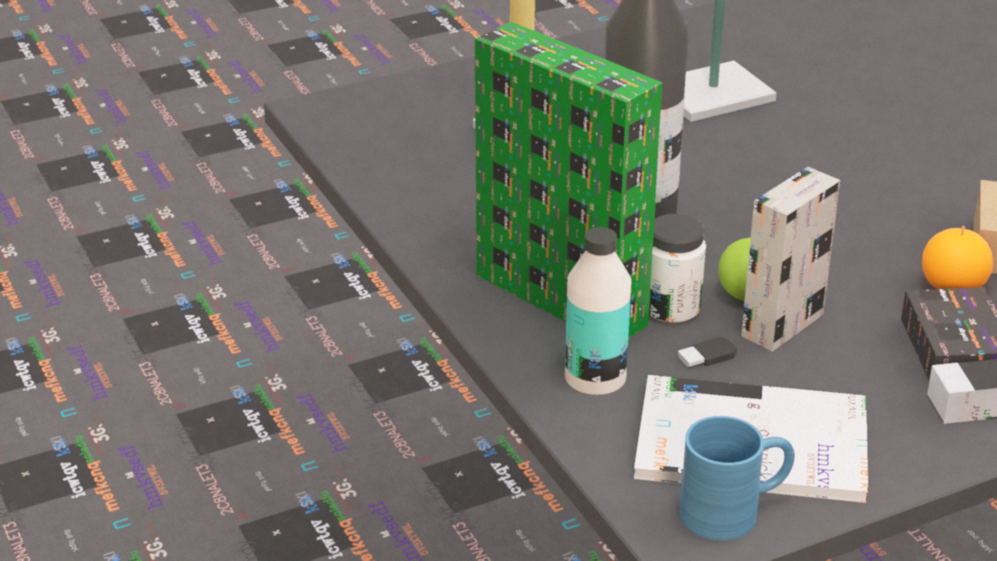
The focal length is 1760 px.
Operator: what is distance of the box at pixel <950, 326> to the camera
A. 175 cm B. 333 cm
Robot: A.
Operator: quick q: the spot at pixel <509, 437> farther from cam than the spot at pixel <664, 280>?
A. Yes B. No
Robot: A.
Operator: At what distance from the camera does the bottle at pixel <597, 316> appear?
A. 167 cm B. 729 cm C. 349 cm
Robot: A.
Operator: Check whether the distance from the camera to the mug at pixel <727, 486> is below 200 cm.
A. Yes B. No
Robot: A.
